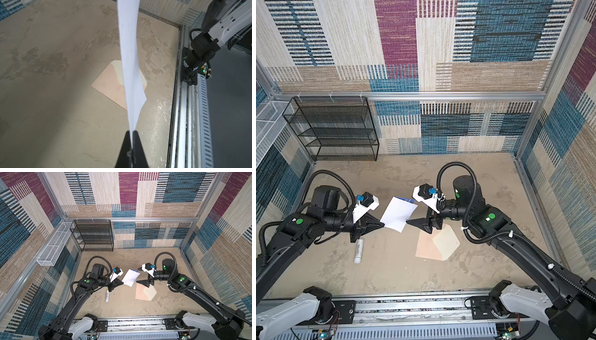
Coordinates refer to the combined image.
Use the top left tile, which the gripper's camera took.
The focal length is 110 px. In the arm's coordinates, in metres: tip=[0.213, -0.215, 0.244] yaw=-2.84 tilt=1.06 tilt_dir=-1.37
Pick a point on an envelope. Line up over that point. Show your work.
Envelope: pixel (107, 85)
Spot straight below the gripper: (116, 147)
Gap right in the picture ≈ -0.041 m
Gap up in the picture ≈ 0.168 m
Picture right, in the arm's axes = (cos(yaw), sin(yaw)) = (cos(-2.84), sin(-2.84)) = (-0.955, -0.297)
Picture up, in the arm's axes = (-sin(yaw), cos(yaw)) = (0.297, -0.955)
Move = gap right × picture right + gap up × picture up = -0.041 × (-0.955, -0.297) + 0.168 × (0.297, -0.955) = (0.089, -0.148) m
Target = tip + move = (0.213, -0.215) + (0.089, -0.148) = (0.302, -0.363) m
Length of the move = √(0.089² + (-0.148)²) = 0.173 m
Lined up before the move (within 0.02 m)? 0.173 ≥ 0.02, so no
